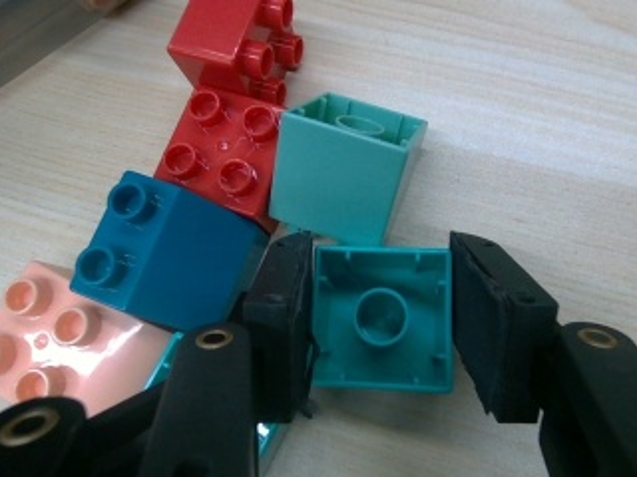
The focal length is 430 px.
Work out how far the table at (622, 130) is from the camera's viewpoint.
122 mm or so.
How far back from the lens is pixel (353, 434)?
I'd say 113 mm.
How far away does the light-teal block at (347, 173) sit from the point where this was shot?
Close to 102 mm.
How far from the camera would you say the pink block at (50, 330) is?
I'd say 108 mm.
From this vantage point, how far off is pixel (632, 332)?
About 109 mm.
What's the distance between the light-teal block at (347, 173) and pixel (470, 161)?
They're about 46 mm apart.
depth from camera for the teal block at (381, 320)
Around 90 mm.
